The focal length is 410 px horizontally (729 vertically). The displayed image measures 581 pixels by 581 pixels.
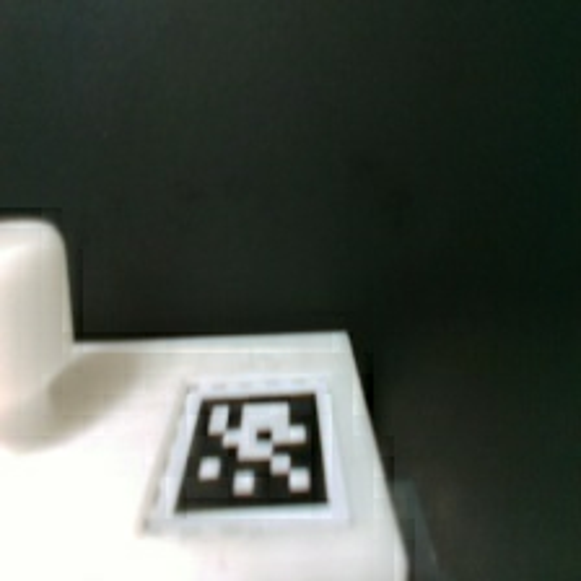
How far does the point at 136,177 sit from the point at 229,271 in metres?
0.023

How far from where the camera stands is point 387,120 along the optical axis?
0.087 m

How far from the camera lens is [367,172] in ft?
0.290

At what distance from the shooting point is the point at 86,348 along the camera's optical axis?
0.290 feet

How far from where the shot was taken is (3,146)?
0.088 m

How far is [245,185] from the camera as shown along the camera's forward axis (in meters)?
0.089

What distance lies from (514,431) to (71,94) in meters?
0.107

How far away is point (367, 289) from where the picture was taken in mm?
92

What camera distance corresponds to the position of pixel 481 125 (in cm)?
8.7

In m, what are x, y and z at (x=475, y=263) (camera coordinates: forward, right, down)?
(0.091, 0.040, -0.003)

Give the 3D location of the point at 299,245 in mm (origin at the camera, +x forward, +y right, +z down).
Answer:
(90, 1, -5)

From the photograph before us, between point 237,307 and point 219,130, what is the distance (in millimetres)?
22

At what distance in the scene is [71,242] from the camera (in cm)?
9.0

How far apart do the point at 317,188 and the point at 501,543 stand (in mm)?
66

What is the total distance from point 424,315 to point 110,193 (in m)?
0.071

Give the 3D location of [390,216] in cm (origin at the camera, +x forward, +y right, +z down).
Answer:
(9.0, 2.1, -0.9)

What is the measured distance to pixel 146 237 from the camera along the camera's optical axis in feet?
0.296
